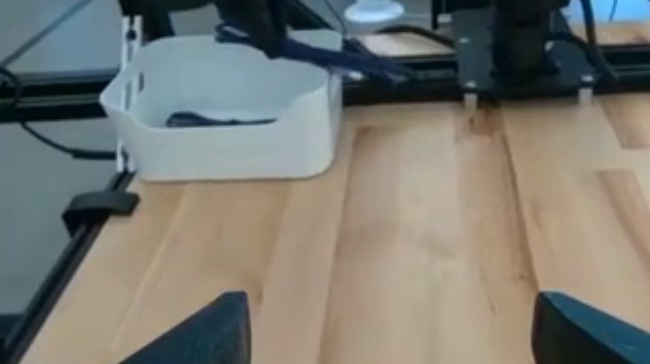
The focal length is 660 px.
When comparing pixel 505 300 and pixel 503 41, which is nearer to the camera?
pixel 505 300

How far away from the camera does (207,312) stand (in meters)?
0.09

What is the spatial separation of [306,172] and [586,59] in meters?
0.30

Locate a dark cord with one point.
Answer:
(203, 120)

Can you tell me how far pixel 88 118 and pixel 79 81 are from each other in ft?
0.17

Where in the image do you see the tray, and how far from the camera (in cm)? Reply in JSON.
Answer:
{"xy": [233, 154], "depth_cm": 54.5}

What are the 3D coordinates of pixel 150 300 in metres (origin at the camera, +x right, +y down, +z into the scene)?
(-0.121, 0.083, 0.453)

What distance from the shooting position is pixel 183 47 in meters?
0.63

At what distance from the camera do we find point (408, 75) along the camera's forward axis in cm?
64.5

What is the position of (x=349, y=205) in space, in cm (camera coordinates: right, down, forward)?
(2.0, 1.9, 52.0)

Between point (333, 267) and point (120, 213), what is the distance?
0.647ft

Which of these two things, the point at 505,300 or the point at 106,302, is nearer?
the point at 505,300

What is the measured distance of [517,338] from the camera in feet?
1.27

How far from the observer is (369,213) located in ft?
1.67

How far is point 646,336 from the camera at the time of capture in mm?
86

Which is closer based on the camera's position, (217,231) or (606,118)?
(217,231)

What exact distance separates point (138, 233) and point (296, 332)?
17.8 cm

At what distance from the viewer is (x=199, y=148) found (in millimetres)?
546

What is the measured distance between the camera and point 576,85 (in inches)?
23.77
